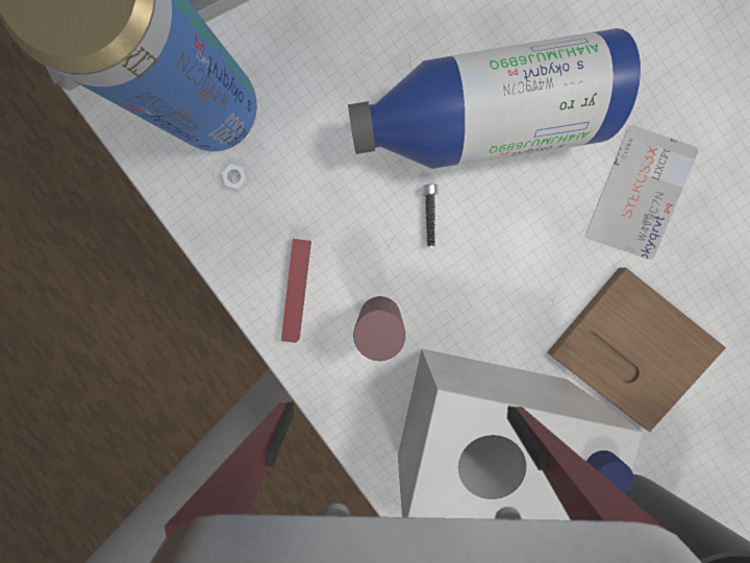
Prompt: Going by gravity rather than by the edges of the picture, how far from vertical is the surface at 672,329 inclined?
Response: 90°

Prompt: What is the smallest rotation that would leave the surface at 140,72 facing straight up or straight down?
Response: 90°

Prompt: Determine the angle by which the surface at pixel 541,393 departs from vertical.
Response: 0°

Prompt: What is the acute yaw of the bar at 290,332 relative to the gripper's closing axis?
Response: 83°

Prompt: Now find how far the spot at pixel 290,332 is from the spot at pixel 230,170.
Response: 13 centimeters

